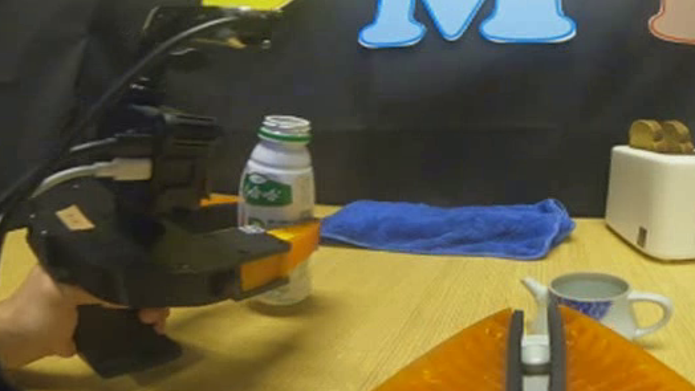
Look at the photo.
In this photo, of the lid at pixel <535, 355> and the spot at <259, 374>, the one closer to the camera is the lid at pixel <535, 355>.
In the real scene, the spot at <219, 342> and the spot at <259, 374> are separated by 2.5 inches, point to point.
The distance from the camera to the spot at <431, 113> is 25.0 inches.
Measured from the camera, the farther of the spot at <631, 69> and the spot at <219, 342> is the spot at <631, 69>.
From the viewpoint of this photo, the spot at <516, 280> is 16.2 inches away.
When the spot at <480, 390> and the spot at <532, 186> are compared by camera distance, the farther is the spot at <532, 186>.
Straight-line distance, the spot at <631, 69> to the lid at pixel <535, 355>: 24.6 inches.
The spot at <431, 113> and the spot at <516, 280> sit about 13.8 inches from each other.
